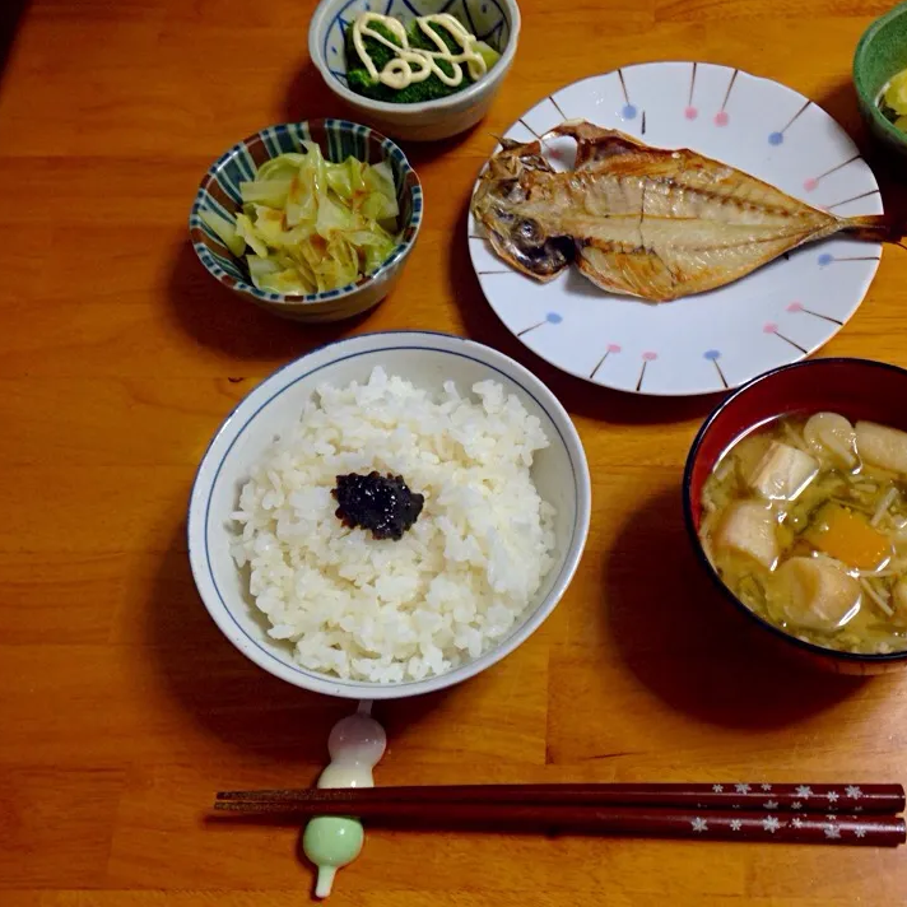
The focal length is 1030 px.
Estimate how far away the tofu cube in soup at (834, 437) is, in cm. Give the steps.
Edges: (805, 423), (859, 462)
Real size ≈ 2.4 cm
Apparent size = √((859 − 805)² + (462 − 423)²) = 67 px
Distance from the camera = focal length × real size ÷ apparent size = 1030 × 2.4 ÷ 67 = 36.9 cm
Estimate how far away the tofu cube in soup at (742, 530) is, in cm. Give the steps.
Edges: (718, 527), (779, 554)
Real size ≈ 2.4 cm
Apparent size = √((779 − 718)² + (554 − 527)²) = 67 px
Distance from the camera = focal length × real size ÷ apparent size = 1030 × 2.4 ÷ 67 = 36.9 cm
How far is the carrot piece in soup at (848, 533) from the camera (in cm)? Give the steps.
Edges: (816, 520), (889, 557)
Real size ≈ 2.9 cm
Apparent size = √((889 − 816)² + (557 − 520)²) = 82 px
Distance from the camera = focal length × real size ÷ apparent size = 1030 × 2.9 ÷ 82 = 36.4 cm
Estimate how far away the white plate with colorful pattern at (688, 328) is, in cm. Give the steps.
Edges: (468, 215), (881, 212)
Real size ≈ 18.0 cm
Apparent size = √((881 − 468)² + (215 − 212)²) = 413 px
Distance from the camera = focal length × real size ÷ apparent size = 1030 × 18.0 ÷ 413 = 44.9 cm
